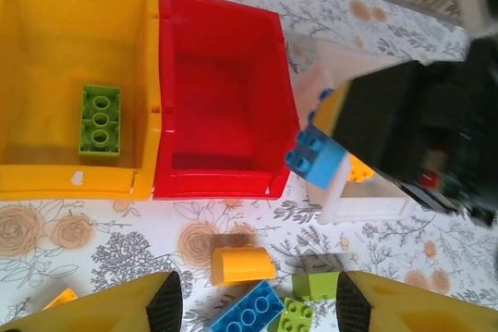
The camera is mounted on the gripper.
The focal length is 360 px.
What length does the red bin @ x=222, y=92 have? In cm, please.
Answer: 18.1 centimetres
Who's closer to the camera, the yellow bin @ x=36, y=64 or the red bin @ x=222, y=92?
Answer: the yellow bin
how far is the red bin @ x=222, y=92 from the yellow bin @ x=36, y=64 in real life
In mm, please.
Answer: 176 millimetres
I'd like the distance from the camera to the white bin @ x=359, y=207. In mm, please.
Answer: 365 millimetres
